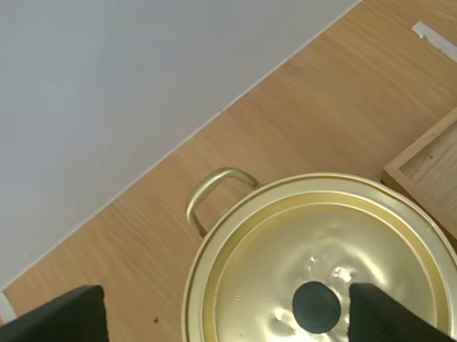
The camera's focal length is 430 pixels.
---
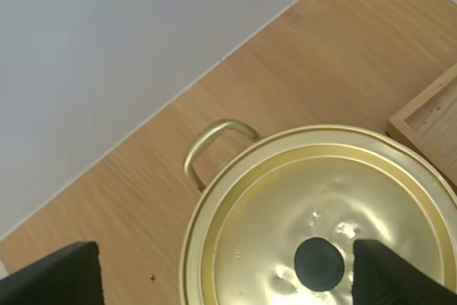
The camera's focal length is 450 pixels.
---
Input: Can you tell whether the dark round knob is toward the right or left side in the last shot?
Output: right
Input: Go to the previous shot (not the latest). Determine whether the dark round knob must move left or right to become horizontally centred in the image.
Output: left
